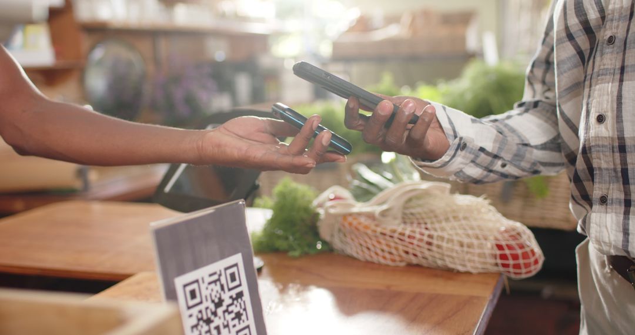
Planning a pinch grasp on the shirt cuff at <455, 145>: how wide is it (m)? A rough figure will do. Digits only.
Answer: 0.08
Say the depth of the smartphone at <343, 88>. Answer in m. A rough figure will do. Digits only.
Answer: 1.01
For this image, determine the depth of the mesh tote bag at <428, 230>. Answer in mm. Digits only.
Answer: 1189
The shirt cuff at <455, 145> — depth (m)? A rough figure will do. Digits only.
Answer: 1.12
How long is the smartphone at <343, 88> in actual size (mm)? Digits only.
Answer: 145
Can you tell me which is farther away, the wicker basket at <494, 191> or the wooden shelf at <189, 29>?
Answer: wooden shelf
